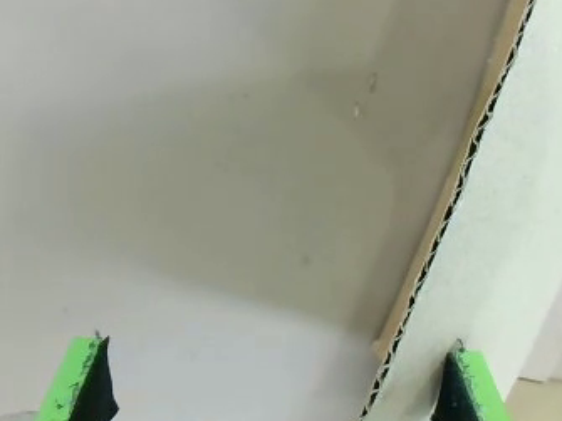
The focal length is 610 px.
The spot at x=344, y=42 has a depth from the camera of 28.0 cm.
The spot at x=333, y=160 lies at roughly 29.2 cm from the camera.
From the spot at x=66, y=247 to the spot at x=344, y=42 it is 16.2 cm.
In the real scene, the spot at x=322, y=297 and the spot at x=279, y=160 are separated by 7.5 cm, point to point.
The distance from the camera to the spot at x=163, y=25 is 25.7 cm.
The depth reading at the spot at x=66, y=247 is 26.9 cm.
